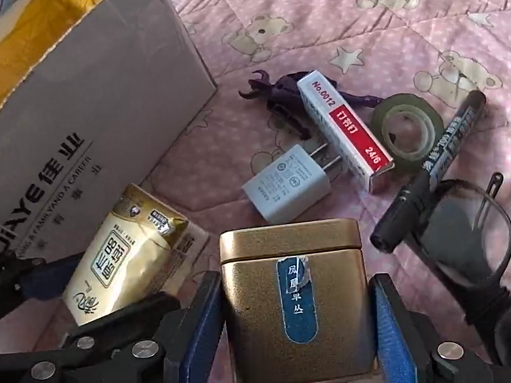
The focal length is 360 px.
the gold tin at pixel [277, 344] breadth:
43 mm
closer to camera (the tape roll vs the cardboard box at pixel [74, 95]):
the cardboard box
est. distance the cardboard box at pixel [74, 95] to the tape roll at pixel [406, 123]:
194 mm
